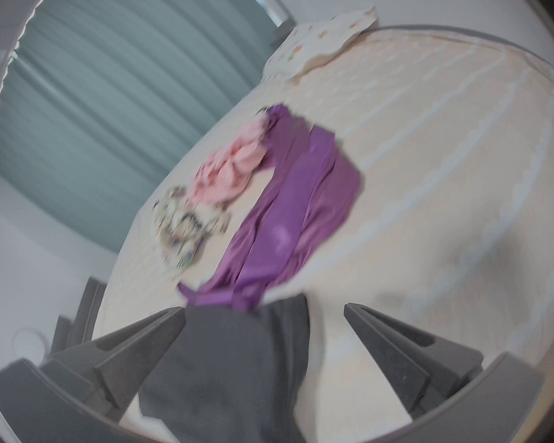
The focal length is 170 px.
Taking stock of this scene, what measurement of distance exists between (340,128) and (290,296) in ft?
0.852

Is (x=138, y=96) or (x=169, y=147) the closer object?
(x=138, y=96)

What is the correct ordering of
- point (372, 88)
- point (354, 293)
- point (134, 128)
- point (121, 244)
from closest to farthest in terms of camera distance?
point (354, 293)
point (372, 88)
point (134, 128)
point (121, 244)

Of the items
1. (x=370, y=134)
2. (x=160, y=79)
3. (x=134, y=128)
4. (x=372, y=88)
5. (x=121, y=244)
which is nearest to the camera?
(x=370, y=134)

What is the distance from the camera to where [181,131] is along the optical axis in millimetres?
1309

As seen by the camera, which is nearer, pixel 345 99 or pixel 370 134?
pixel 370 134

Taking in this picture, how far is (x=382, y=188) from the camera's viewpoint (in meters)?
0.172

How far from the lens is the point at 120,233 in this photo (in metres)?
1.756

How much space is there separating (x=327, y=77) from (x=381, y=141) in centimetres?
35.9

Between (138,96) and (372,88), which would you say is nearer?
(372,88)

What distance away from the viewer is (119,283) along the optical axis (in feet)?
1.964

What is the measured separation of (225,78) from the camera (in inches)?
44.46

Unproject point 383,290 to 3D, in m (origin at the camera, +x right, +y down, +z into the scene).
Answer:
(0.088, 0.055, 0.125)

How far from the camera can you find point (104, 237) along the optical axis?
5.564 feet

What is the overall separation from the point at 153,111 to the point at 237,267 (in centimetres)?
166.7

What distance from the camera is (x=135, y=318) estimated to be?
0.346 m

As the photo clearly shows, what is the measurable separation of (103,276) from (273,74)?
291.9 centimetres

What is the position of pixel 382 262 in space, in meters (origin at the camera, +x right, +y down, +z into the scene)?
(0.091, 0.035, 0.138)

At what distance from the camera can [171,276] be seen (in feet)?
1.025

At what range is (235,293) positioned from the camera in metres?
0.177

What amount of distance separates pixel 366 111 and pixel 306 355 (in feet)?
1.107

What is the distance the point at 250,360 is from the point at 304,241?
121 mm

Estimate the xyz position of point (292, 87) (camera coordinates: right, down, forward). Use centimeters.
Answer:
(6.2, -44.7, 50.0)
